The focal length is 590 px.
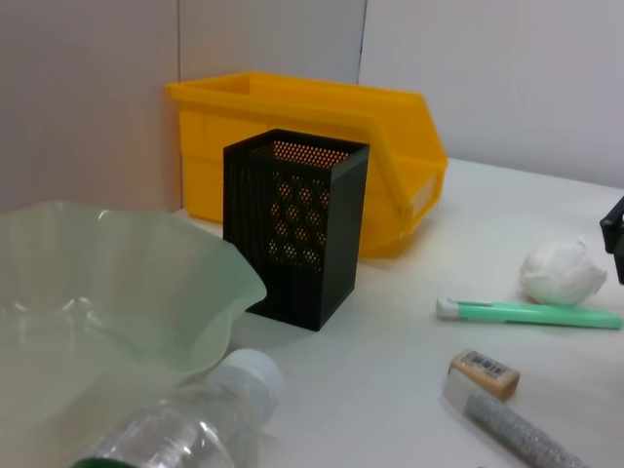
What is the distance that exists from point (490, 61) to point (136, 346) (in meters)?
0.635

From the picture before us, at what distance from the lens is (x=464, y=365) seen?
33.2 cm

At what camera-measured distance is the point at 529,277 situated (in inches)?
16.33

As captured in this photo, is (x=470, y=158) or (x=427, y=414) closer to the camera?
(x=427, y=414)

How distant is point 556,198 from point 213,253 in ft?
1.556

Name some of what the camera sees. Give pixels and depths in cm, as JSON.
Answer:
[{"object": "green glue stick", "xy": [526, 312], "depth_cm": 40.1}, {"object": "paper ball", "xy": [563, 272], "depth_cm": 40.0}]

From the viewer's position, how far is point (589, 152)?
0.780 meters

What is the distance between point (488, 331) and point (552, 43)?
20.19 inches

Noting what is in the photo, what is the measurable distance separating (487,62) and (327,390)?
0.610 meters

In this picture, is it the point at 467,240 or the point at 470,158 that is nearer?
the point at 467,240

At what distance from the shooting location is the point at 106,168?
47.1 cm

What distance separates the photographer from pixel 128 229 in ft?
1.246

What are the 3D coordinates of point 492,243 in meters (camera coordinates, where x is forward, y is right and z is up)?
(0.540, 0.170, -0.006)

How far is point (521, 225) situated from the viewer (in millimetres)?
590

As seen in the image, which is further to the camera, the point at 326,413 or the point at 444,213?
the point at 444,213

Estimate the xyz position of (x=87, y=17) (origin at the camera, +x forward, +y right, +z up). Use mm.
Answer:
(423, -154, 155)

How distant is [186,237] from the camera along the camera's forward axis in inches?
14.71

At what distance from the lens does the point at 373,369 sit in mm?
344
